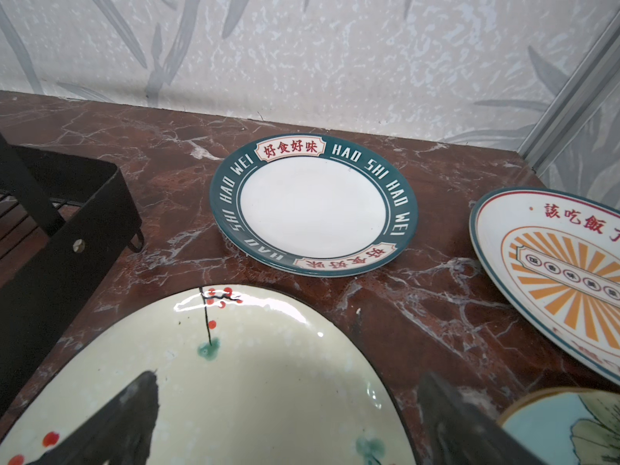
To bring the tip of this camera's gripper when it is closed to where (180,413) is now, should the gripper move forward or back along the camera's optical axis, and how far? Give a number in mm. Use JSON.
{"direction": "forward", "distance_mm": 46}

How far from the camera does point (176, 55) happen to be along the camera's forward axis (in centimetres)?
37.5

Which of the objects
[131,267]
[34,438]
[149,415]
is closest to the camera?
[149,415]

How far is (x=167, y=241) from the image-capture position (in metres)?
0.227

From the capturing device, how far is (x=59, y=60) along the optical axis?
38.1 centimetres

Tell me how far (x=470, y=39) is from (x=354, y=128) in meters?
0.171

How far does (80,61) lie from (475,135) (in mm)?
632

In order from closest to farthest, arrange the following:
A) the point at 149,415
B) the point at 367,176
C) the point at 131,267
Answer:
1. the point at 149,415
2. the point at 131,267
3. the point at 367,176

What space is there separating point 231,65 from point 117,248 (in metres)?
0.315

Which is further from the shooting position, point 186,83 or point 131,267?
point 186,83

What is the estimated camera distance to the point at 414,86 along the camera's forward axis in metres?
0.395

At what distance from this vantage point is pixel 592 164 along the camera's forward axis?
0.367 metres

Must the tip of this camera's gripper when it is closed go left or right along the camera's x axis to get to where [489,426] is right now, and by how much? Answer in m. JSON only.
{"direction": "right", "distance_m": 0.054}

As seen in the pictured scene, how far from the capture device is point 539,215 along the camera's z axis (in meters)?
0.299

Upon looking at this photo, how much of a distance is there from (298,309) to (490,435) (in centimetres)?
12.3

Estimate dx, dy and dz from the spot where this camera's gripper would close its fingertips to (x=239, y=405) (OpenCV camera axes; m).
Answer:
(-0.033, 0.042, 0.053)

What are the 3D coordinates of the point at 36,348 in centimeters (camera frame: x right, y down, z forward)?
(-15.1, 6.0, 13.0)

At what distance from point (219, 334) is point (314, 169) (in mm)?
210

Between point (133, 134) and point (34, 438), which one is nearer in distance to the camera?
point (34, 438)

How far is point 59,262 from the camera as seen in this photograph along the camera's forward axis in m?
0.137

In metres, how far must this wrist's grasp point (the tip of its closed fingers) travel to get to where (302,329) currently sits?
0.080

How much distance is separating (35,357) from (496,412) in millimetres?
274

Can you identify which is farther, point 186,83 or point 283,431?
point 186,83

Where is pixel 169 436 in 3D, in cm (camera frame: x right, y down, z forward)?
(-7.6, 10.2, 13.3)

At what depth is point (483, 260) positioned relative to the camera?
0.227 m

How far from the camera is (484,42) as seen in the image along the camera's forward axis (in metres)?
0.358

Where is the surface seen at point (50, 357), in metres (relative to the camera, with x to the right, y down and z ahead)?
(-0.169, 0.076, 0.154)
